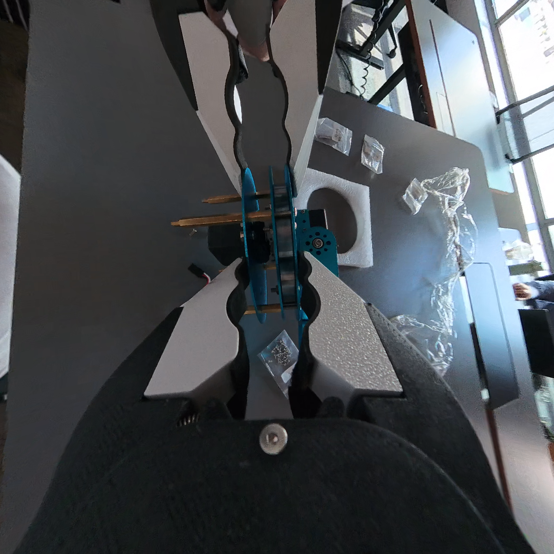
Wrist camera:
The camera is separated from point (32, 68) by 20.0 cm.
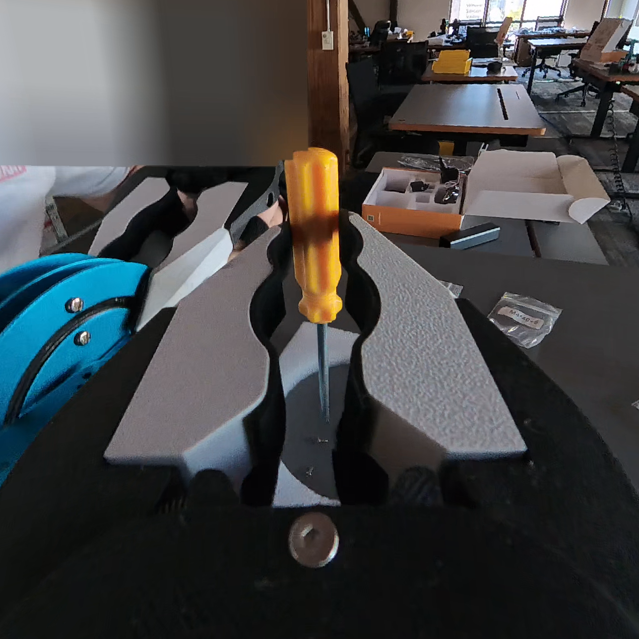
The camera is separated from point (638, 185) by 303.8 cm.
